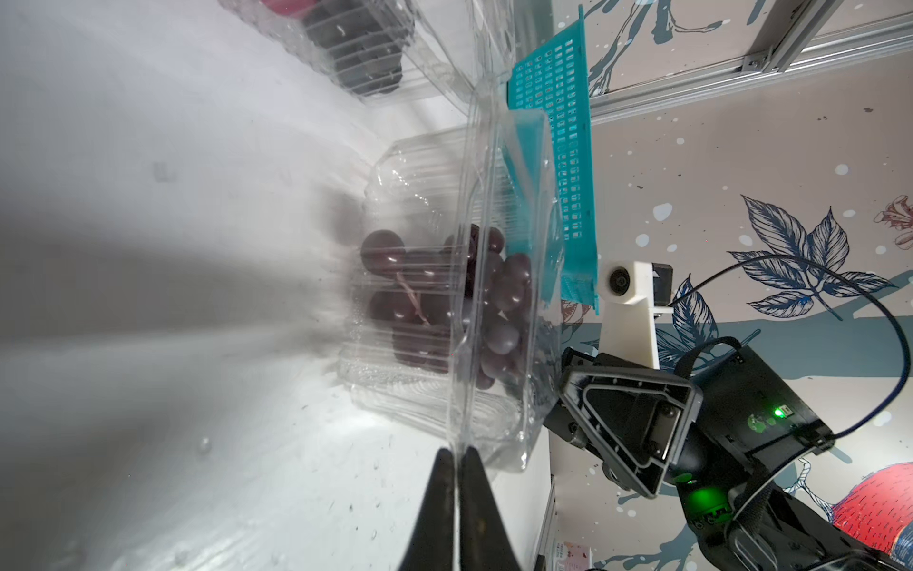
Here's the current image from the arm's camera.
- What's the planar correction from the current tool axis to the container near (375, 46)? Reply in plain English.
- The gripper should go 3.2cm to the left and 10.8cm up.
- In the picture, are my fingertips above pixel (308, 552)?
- Yes.
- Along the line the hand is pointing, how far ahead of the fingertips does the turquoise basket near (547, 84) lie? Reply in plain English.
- 41.5cm in the pointing direction.
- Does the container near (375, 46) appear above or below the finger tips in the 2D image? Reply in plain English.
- In the 2D image, the container near (375, 46) is above the finger tips.
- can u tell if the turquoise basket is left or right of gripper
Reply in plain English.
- For the turquoise basket, it's right.
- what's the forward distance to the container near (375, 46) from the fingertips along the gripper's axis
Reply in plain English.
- I'd say 9.1cm.
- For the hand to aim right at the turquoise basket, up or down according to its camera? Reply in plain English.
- Up, in its own frame.
